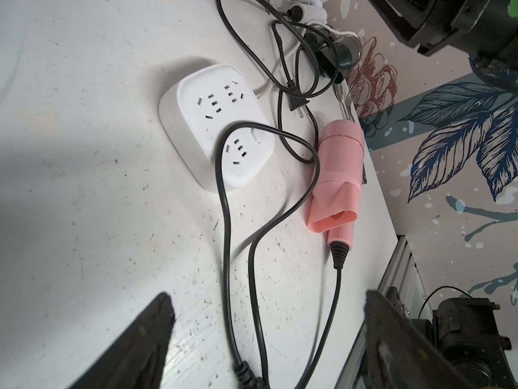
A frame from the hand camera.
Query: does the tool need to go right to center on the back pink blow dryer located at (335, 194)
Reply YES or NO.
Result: YES
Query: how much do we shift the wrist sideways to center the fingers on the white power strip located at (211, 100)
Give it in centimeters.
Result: The horizontal offset in the image from the tool tip to the white power strip located at (211, 100) is 4.6 cm to the left.
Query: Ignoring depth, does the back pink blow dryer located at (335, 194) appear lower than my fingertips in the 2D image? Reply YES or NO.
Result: NO.
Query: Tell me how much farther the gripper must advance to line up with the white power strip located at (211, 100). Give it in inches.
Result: Looking down the gripper's axis, the fingertips are behind the white power strip located at (211, 100) by 5.9 in.
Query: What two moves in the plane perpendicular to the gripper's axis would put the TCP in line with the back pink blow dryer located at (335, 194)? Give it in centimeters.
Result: Aligning the claw with the back pink blow dryer located at (335, 194) in the tool frame takes 8.3 cm to the right and 9.1 cm down.
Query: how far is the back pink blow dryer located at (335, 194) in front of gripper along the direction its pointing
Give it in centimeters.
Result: The axial distance from the jaws to the back pink blow dryer located at (335, 194) is 19.6 cm.
